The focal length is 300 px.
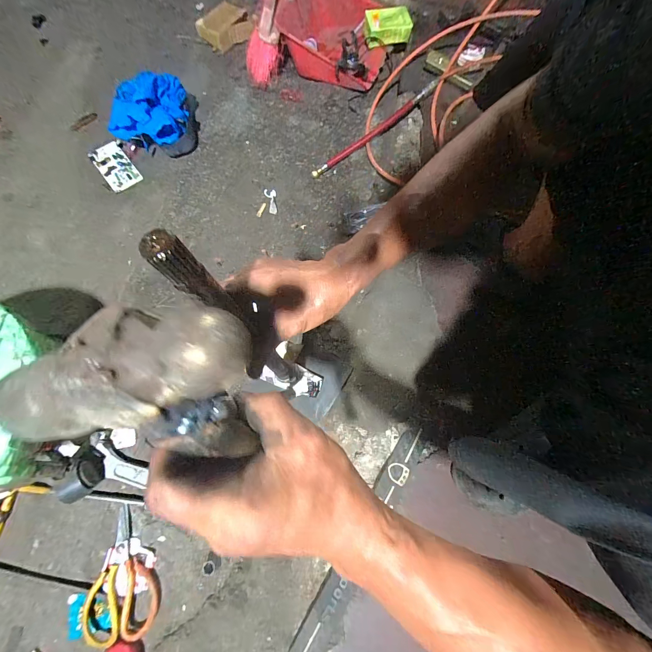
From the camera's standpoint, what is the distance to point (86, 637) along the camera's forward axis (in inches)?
17.38

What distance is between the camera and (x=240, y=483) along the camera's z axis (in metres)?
0.147

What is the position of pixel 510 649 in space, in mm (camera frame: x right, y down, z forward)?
(94, 165, 156)

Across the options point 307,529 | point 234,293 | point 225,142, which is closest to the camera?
point 307,529

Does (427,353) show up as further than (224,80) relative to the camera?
No

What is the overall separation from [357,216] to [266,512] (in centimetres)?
60.9

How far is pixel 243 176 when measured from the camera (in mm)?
715

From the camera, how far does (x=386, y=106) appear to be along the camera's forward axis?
2.398ft

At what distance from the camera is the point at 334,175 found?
2.349 feet

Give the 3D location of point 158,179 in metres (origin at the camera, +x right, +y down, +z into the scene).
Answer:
(-0.383, -0.335, 0.699)

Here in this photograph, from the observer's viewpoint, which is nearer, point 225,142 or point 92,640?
point 92,640

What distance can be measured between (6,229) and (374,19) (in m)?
0.960

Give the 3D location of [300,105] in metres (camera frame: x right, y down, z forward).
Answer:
(-0.063, -0.542, 0.749)

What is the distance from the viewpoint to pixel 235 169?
714 mm

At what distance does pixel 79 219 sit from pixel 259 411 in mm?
764

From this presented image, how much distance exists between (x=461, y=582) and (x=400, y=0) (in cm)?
108.8

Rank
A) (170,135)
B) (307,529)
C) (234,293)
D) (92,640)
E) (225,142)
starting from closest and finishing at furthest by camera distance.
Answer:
1. (307,529)
2. (234,293)
3. (92,640)
4. (170,135)
5. (225,142)

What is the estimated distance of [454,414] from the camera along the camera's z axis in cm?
49.4

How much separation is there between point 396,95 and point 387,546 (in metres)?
0.875

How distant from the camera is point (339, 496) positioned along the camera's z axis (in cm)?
16.4

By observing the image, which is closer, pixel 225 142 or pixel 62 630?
pixel 62 630

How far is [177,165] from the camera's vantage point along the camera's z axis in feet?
2.325

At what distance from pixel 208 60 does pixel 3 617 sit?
1.286 meters
